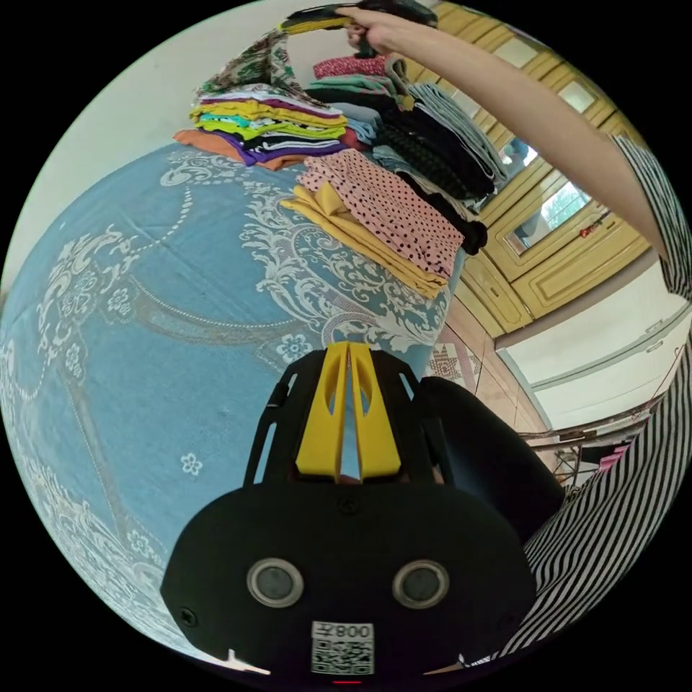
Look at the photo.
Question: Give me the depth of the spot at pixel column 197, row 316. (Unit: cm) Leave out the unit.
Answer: 23.2

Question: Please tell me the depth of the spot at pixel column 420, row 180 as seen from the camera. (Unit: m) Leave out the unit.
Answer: 0.561

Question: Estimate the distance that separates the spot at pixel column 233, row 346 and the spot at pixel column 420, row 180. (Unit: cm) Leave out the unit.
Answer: 82.0

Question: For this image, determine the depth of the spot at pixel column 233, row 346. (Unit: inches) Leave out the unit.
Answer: 9.5

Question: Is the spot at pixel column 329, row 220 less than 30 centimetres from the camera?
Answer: No.

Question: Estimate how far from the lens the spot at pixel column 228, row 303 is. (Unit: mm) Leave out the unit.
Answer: 256

